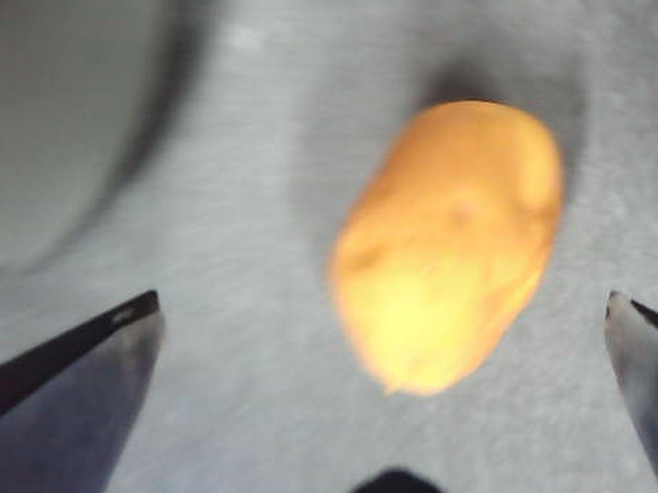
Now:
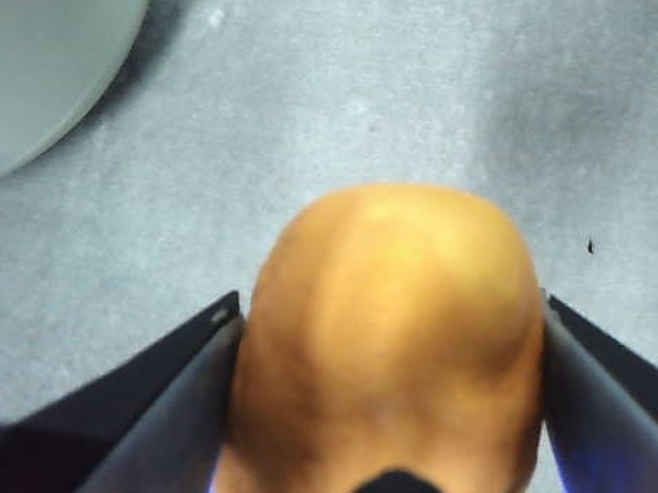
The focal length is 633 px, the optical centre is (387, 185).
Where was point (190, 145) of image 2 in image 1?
[240, 202]
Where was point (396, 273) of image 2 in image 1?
moved
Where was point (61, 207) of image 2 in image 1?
[100, 288]
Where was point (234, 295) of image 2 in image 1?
on the gripper
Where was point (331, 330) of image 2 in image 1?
moved
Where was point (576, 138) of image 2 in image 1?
out of view
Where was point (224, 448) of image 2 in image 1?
moved
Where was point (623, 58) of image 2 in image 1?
out of view
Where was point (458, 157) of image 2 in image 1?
[583, 187]
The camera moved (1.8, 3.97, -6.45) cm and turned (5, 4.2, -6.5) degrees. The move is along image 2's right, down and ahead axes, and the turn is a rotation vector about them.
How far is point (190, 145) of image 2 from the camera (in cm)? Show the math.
Same point in image 1: (240, 202)
Lens distortion: small
Without the rotation = (240, 202) rotated by (-5, -4.2, 6.5) degrees = (185, 238)
Disparity in y = 238 − 145 = 93 px
Pixels from centre = 238 − 185 = 53 px
Depth = (focal length × move down − pixels from centre × move ahead) / disparity = (633 × 3.97 − 53 × (-6.45)) / 93 = (2513.01 − (-341.85)) / 93 = 2854.86 / 93 = 30.7 cm
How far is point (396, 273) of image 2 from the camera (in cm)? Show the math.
Same point in image 1: it moved, so can't triangulate
Depth ≈ 9.5 cm
